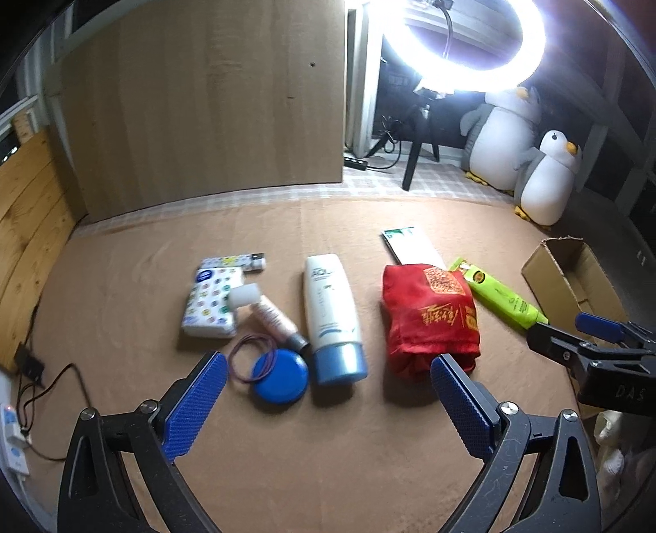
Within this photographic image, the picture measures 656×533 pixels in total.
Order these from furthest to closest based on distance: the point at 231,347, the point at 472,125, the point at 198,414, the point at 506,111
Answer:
the point at 472,125 > the point at 506,111 > the point at 231,347 > the point at 198,414

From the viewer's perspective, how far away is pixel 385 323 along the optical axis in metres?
0.254

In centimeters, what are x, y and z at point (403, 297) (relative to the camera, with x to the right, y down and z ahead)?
(7.0, 1.7, 23.3)

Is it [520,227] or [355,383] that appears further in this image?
[520,227]

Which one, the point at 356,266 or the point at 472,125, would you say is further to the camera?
the point at 472,125

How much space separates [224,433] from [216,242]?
0.241 meters

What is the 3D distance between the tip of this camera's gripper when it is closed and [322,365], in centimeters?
8.1

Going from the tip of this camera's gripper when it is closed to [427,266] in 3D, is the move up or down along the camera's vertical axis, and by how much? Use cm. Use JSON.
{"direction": "up", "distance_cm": 4.8}

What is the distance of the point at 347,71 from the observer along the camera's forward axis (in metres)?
0.354

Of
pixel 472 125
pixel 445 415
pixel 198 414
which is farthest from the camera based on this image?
pixel 472 125

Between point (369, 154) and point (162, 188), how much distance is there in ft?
1.361

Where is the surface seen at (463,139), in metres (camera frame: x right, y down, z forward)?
(0.335, -0.348, 0.493)

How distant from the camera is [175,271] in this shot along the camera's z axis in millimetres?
287

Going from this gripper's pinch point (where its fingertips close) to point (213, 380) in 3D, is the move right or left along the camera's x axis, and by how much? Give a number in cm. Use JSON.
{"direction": "left", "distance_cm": 5.0}

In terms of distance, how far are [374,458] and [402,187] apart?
1.338 ft

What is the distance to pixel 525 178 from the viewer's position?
13.93 inches

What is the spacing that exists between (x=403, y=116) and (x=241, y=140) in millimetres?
298

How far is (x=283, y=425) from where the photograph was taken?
0.622ft

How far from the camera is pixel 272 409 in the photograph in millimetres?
198

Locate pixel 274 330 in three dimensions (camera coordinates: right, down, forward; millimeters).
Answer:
(-52, 48, 230)

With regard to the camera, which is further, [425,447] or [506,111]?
[506,111]

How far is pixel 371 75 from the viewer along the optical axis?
34.7 cm

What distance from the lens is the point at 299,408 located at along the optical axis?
0.200 m

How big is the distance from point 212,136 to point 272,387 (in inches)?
14.73

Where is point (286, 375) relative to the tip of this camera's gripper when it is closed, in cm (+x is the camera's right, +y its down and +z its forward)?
(-3.7, 4.8, 7.5)

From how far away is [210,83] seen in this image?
26.6 centimetres

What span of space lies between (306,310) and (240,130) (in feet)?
0.991
